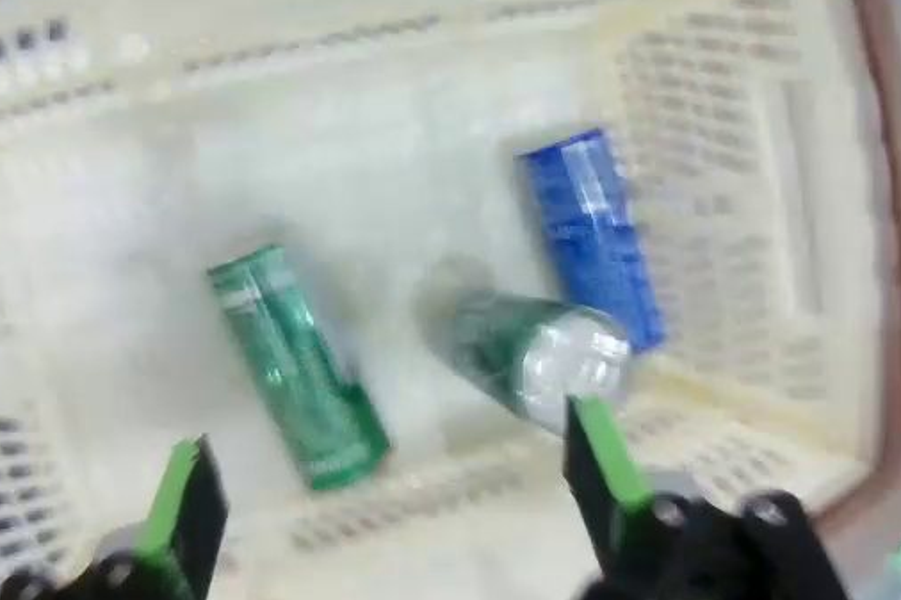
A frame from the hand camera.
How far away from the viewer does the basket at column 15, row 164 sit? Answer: 30.6 cm
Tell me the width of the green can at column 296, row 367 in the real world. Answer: 4.2 cm
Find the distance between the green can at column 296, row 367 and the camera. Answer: 30.9 cm
